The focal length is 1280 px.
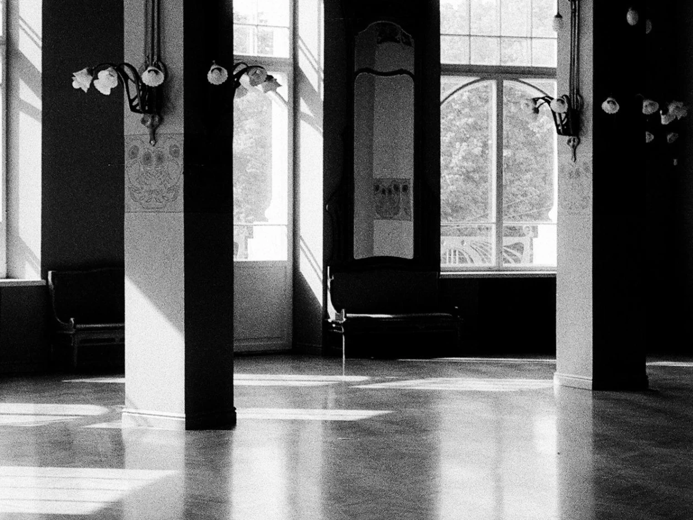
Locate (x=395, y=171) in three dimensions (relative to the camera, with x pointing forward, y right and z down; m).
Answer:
(13.37, 0.51, -0.93)

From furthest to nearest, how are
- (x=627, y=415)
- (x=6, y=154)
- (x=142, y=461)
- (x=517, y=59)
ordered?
(x=517, y=59) → (x=6, y=154) → (x=627, y=415) → (x=142, y=461)

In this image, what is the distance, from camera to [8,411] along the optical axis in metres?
9.35

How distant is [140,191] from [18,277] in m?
3.54

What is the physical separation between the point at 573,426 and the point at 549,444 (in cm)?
76

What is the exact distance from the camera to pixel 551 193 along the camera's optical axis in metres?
14.4

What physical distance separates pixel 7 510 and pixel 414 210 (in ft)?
25.6

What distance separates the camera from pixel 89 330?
11.5 m

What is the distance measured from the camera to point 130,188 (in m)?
8.80

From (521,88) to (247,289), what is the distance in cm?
384

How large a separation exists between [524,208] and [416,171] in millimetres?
1558

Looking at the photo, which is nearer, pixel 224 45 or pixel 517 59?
pixel 224 45

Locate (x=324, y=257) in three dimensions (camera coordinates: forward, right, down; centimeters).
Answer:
(1318, -22, -2)

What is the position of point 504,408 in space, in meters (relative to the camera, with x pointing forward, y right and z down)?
(9.79, 1.19, 1.12)

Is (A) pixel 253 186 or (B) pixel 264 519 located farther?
(A) pixel 253 186

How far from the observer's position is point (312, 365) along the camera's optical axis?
12.3 m

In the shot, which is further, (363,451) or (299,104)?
(299,104)

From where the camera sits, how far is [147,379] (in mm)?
8803

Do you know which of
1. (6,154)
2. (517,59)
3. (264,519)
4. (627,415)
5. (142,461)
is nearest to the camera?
(264,519)

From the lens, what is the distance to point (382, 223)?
13361 mm

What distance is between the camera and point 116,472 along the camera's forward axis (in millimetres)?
7178

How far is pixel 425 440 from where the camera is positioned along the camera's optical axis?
8.33 metres

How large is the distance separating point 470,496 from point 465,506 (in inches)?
9.7
